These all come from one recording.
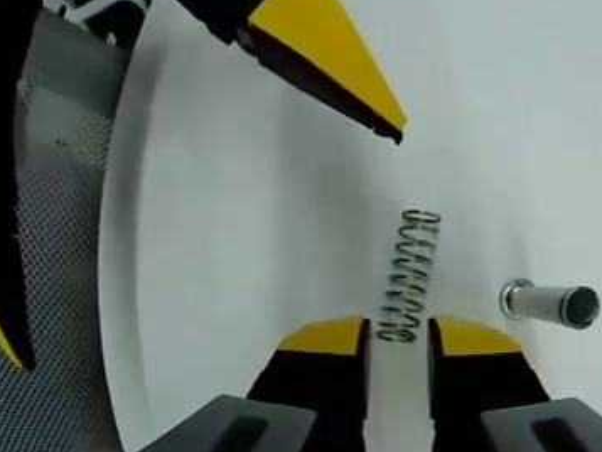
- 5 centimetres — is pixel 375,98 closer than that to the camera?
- Nope.
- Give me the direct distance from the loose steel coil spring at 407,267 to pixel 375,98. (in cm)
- Approximately 7.5 centimetres.
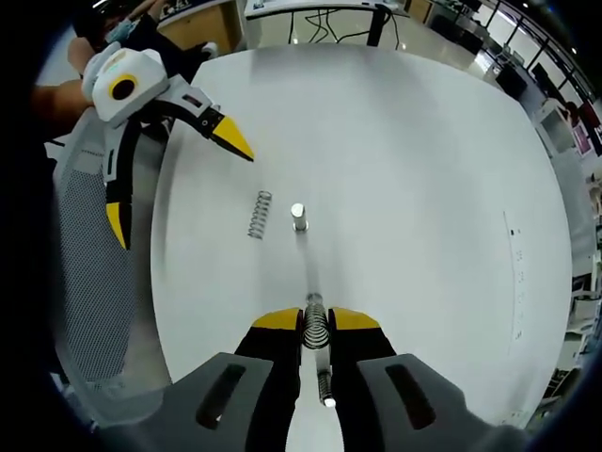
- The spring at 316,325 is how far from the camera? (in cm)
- Approximately 10.9 centimetres.
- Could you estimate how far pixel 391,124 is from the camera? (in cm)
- Approximately 25.2 centimetres.
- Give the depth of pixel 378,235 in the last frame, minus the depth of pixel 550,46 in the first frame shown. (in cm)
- 8.3 centimetres.
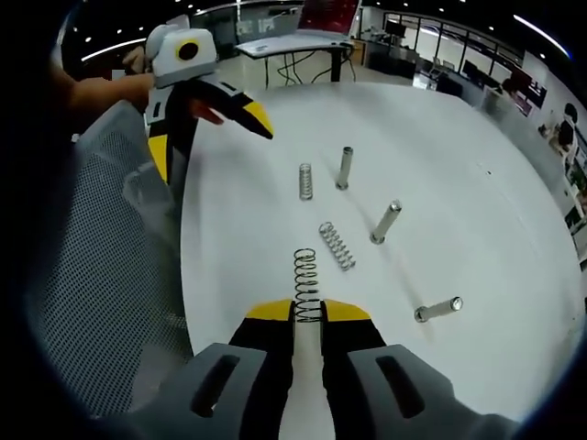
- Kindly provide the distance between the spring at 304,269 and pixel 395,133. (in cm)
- Approximately 31.6 centimetres.
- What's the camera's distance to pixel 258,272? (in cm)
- Approximately 17.9 centimetres.
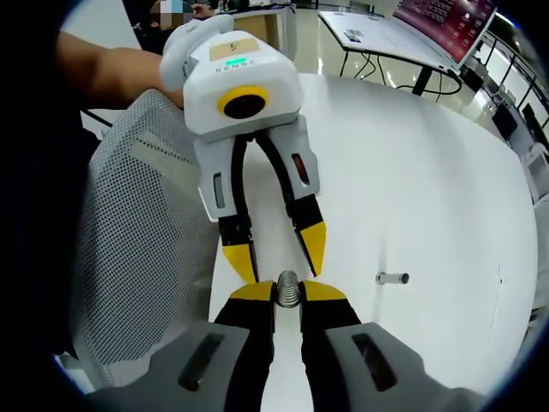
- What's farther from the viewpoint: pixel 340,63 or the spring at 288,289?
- Pixel 340,63.
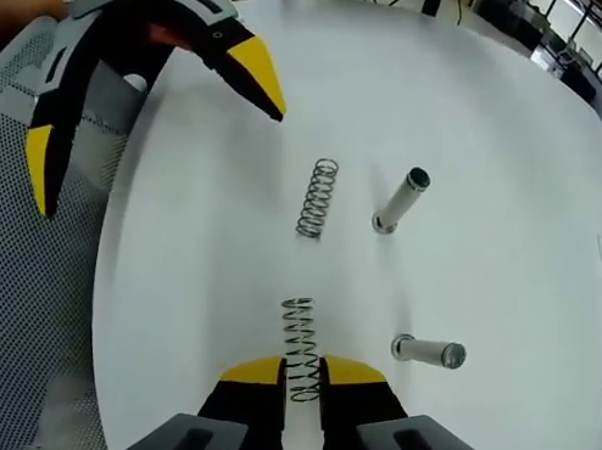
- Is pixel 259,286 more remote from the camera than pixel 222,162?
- Nope.
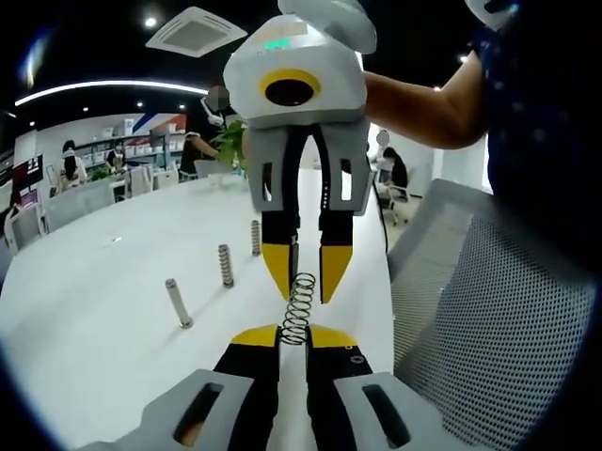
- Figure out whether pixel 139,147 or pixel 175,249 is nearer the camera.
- Pixel 175,249.
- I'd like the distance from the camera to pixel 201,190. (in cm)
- Approximately 88.4 centimetres.
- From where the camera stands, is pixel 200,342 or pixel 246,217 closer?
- Pixel 200,342.
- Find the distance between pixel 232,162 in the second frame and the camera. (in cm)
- Approximately 23.5 centimetres.
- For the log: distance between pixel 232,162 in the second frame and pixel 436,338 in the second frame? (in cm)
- Approximately 33.9 centimetres.
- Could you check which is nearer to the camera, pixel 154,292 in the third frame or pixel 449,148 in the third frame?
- Pixel 154,292 in the third frame.
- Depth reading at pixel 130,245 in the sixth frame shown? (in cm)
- Approximately 32.5 centimetres.
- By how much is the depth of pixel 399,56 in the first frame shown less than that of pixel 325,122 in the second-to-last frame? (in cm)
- 4.4 centimetres.
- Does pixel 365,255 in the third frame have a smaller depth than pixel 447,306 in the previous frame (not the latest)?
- Nope.
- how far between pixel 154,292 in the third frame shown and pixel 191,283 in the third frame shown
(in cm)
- Approximately 6.9 centimetres.
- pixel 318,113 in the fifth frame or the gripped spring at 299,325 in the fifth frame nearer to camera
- The gripped spring at 299,325 in the fifth frame.
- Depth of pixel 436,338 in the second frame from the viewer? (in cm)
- Approximately 17.6 centimetres.
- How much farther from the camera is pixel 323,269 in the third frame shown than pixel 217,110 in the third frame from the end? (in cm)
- 10.1 centimetres.
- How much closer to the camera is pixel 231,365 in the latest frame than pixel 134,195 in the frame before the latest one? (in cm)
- 10.5 centimetres.
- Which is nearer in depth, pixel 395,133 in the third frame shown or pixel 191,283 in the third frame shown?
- Pixel 191,283 in the third frame shown.
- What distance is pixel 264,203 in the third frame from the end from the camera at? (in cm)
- Approximately 23.8 centimetres.
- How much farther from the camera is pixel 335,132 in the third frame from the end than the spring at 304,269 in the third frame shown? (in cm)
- 9.7 centimetres.
